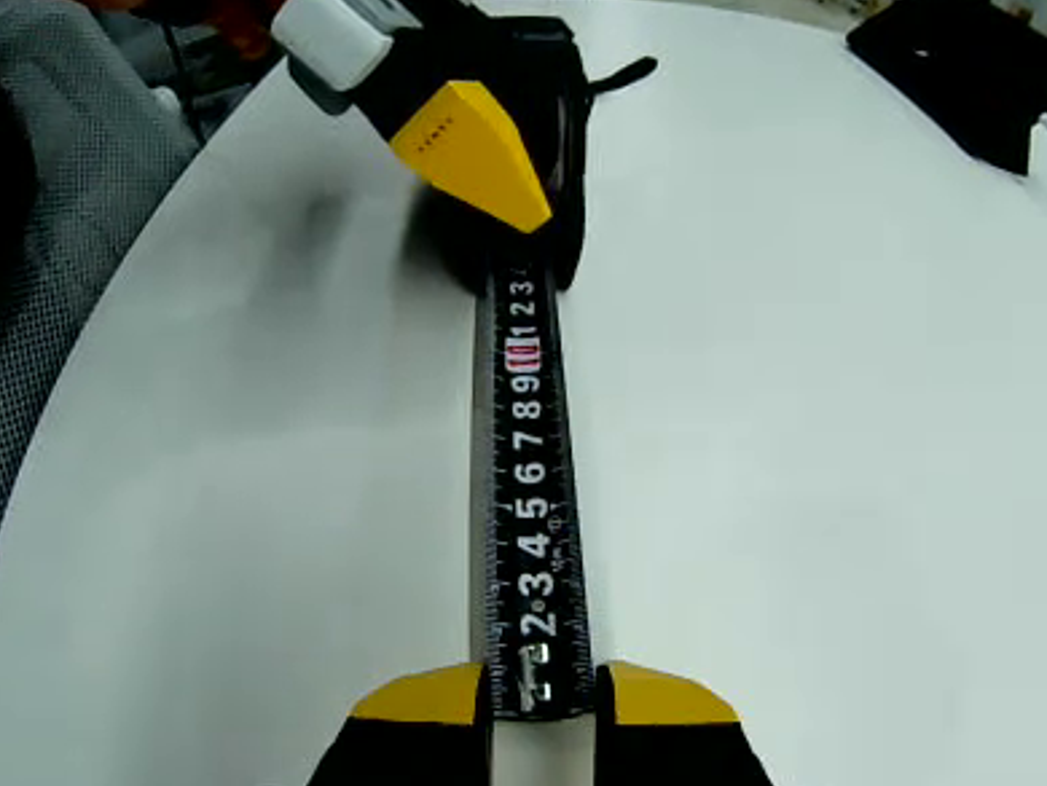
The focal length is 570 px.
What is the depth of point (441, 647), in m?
0.130
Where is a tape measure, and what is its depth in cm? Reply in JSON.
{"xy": [535, 647], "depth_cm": 11.1}
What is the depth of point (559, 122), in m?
0.163
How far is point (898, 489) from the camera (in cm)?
15.9
